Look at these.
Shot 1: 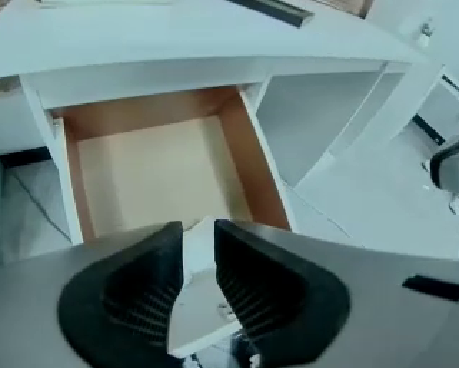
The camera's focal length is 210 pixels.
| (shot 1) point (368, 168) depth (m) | 1.338 |
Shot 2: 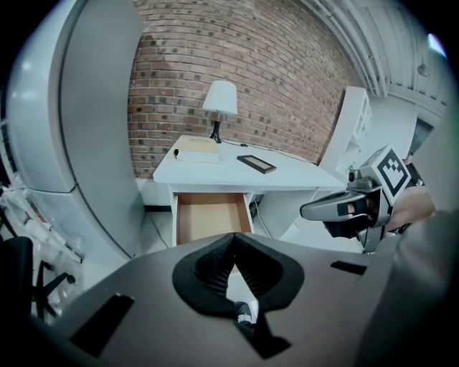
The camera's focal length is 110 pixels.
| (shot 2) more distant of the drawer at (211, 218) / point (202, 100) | point (202, 100) |
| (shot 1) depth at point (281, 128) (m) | 1.006 |
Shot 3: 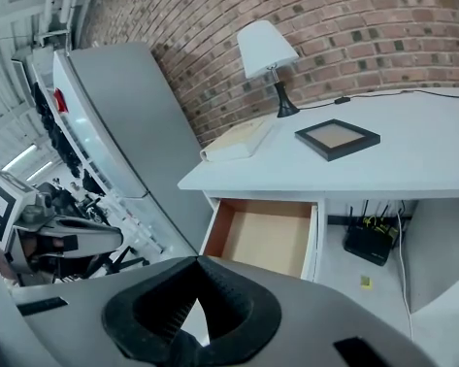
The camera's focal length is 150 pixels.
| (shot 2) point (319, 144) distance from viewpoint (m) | 1.198 |
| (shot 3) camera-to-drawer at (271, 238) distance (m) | 0.440 |
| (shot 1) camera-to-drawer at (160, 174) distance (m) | 0.364 |
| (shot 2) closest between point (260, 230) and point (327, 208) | point (327, 208) |
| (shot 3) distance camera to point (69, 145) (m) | 0.646 |
